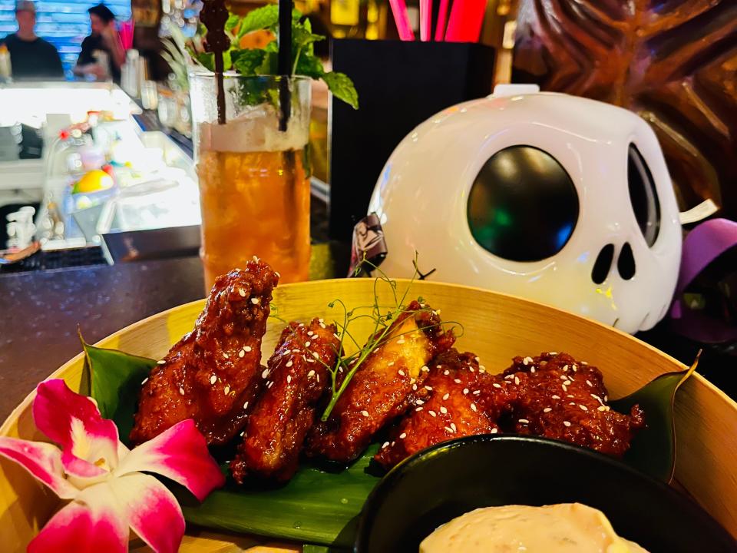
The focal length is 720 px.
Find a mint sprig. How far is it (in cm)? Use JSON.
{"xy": [270, 52], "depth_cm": 39.2}
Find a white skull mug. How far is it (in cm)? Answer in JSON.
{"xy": [537, 205], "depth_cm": 34.2}
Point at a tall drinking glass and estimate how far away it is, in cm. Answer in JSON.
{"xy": [252, 173], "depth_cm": 40.0}
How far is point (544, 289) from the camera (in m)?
0.348
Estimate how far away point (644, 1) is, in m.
0.423
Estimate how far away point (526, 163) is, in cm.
34.7
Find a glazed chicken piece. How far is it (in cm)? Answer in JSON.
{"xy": [212, 362], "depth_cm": 28.1}
